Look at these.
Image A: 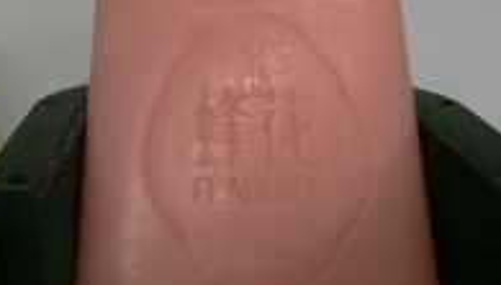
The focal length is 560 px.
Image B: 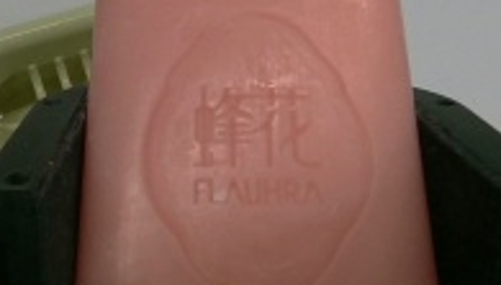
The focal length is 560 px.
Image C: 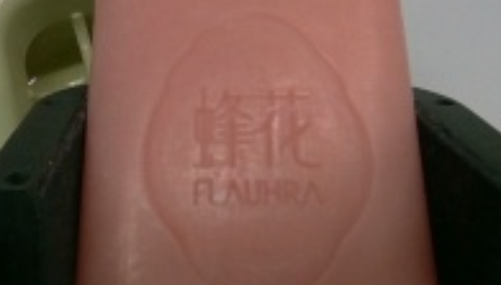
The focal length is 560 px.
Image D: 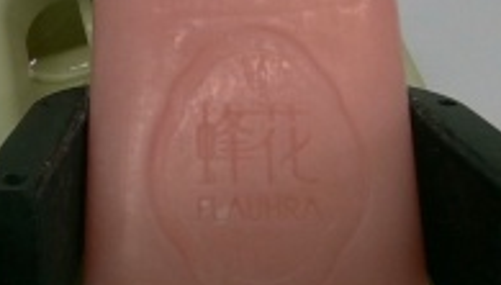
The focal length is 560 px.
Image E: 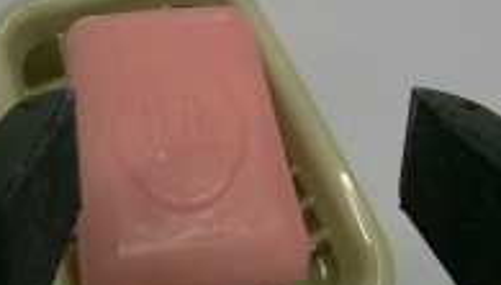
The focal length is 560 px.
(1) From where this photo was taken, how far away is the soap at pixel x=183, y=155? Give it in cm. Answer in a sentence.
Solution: As far as I can tell, the soap at pixel x=183, y=155 is 12.9 centimeters from the camera.
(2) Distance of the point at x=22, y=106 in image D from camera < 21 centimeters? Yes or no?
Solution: Yes.
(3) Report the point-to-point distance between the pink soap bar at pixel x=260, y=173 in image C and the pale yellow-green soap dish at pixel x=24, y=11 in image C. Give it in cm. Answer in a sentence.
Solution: Taking depth into account, the pink soap bar at pixel x=260, y=173 in image C and the pale yellow-green soap dish at pixel x=24, y=11 in image C are 7.5 centimeters apart.
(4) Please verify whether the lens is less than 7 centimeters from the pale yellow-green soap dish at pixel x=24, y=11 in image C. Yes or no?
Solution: No.
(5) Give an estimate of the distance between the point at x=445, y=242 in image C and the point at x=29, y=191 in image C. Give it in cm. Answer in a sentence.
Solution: The Euclidean distance from the point at x=445, y=242 in image C to the point at x=29, y=191 in image C measures 5.5 centimeters.
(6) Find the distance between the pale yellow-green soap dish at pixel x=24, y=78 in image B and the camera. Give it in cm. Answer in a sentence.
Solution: The pale yellow-green soap dish at pixel x=24, y=78 in image B sits 17.2 centimeters from the camera.
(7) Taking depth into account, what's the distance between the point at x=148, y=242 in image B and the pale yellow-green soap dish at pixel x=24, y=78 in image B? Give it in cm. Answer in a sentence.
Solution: Measured point to point, the point at x=148, y=242 in image B and the pale yellow-green soap dish at pixel x=24, y=78 in image B are 12.4 centimeters apart.
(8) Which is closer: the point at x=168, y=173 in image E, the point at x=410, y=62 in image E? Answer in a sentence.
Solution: From the camera's viewpoint, the closer of the point at x=168, y=173 in image E and the point at x=410, y=62 in image E is the point at x=168, y=173 in image E.
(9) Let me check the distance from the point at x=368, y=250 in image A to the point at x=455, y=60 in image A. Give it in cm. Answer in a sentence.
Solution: The Euclidean distance from the point at x=368, y=250 in image A to the point at x=455, y=60 in image A measures 16.6 centimeters.
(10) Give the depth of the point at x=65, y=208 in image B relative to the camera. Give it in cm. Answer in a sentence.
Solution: Measured from the camera, the point at x=65, y=208 in image B is 7.1 centimeters away.
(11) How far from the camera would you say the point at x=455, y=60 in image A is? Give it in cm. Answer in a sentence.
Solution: The point at x=455, y=60 in image A sits 22.0 centimeters from the camera.
